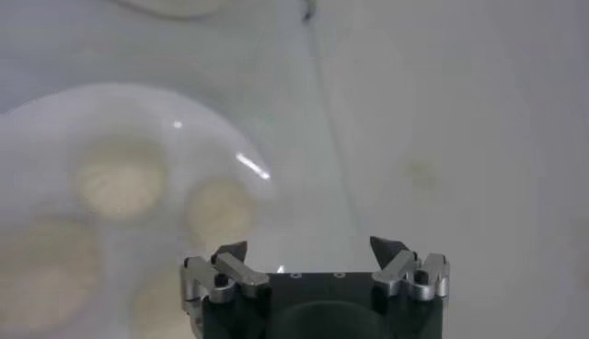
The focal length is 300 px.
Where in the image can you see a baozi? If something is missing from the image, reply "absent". <120, 181>
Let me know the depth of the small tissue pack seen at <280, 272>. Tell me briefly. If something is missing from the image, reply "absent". absent
